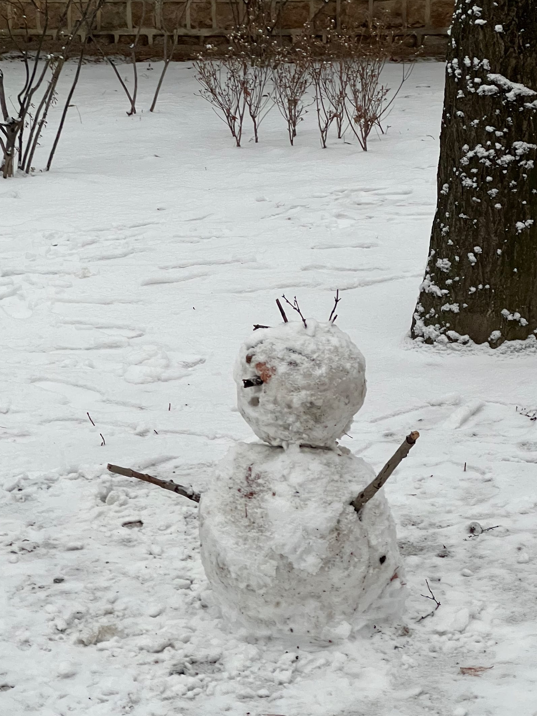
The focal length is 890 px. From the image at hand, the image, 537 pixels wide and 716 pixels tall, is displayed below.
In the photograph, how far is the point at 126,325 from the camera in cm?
482

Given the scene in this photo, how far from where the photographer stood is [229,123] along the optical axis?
27.2 feet

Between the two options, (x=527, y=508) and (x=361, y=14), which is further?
(x=361, y=14)

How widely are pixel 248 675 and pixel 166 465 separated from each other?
1.27 m

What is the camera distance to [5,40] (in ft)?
39.6

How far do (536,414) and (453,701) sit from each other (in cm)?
186

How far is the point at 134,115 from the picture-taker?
9640mm

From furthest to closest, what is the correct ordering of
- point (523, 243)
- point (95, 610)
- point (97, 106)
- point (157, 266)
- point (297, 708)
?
point (97, 106) > point (157, 266) > point (523, 243) > point (95, 610) > point (297, 708)

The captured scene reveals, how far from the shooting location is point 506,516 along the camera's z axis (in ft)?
9.34

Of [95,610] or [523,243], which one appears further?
[523,243]

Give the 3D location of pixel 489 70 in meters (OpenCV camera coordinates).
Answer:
(0.99, -1.29, 4.01)

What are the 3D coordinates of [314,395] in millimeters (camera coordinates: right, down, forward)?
(114, 91, 2173)

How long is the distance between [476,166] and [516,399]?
1106 millimetres

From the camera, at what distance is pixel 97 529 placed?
9.28 ft

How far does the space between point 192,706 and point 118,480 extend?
124 centimetres

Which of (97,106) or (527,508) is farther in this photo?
(97,106)

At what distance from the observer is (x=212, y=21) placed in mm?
11524

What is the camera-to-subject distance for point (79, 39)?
1204cm

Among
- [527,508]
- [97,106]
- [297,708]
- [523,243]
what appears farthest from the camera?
[97,106]

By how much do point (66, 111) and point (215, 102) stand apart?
5.39 feet

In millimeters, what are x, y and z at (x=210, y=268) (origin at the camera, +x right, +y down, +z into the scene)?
(-365, -567, 5642)

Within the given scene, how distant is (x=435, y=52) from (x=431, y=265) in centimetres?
815

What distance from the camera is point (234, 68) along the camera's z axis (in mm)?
8787
